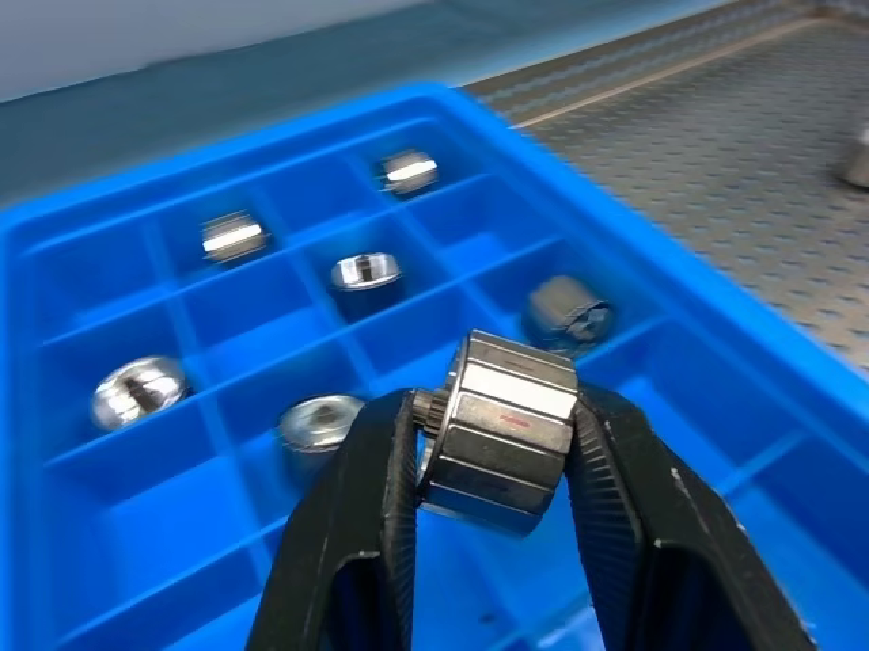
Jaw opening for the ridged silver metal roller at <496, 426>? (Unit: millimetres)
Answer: 26 millimetres
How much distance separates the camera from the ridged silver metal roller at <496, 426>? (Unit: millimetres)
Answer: 86 millimetres
